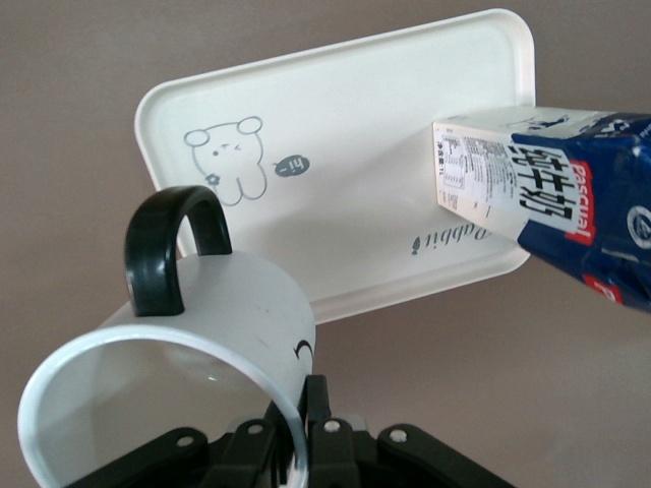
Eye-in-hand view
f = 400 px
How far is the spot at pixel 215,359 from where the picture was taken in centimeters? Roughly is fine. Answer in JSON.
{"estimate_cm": 22}
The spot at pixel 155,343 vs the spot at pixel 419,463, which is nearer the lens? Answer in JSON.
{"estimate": "spot at pixel 419,463"}
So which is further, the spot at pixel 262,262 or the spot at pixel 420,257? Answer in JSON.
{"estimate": "spot at pixel 420,257"}
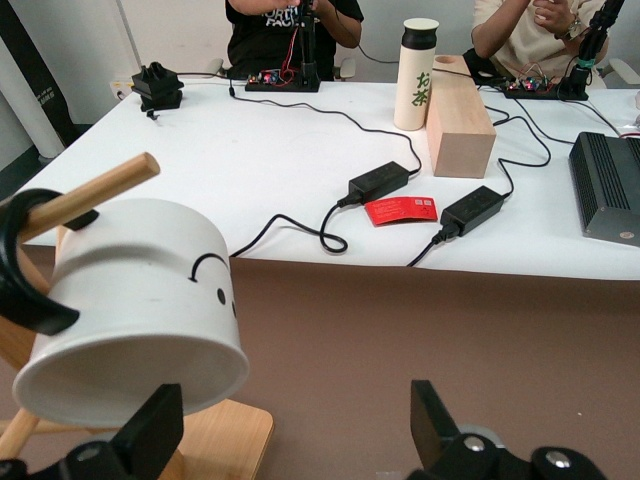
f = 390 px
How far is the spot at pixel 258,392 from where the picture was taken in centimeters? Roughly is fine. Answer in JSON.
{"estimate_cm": 43}
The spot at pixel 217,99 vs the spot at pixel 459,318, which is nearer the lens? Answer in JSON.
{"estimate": "spot at pixel 459,318"}
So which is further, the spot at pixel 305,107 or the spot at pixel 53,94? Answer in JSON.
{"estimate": "spot at pixel 53,94"}
